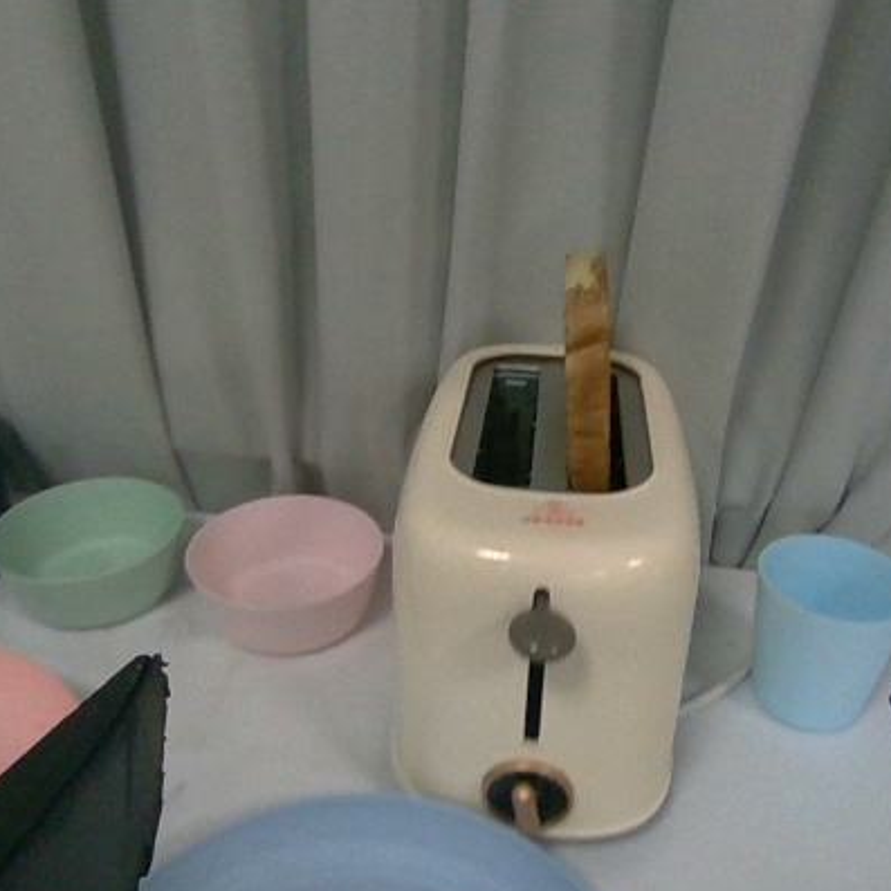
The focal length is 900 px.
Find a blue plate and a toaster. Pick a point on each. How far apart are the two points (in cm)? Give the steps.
Blue plate: at (369, 887), depth ≈ 37.6 cm
Toaster: at (544, 600), depth ≈ 33.4 cm
Difference in the image plane ≈ 14.6 cm
Depth difference = 37.6 - 33.4 = 4.2 cm
Distance = √(difference in the image plane² + depth difference²) = √(14.6² + 4.2²) = 15.2 cm
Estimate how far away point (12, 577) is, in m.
0.506
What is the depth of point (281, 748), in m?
0.457
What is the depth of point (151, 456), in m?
0.610
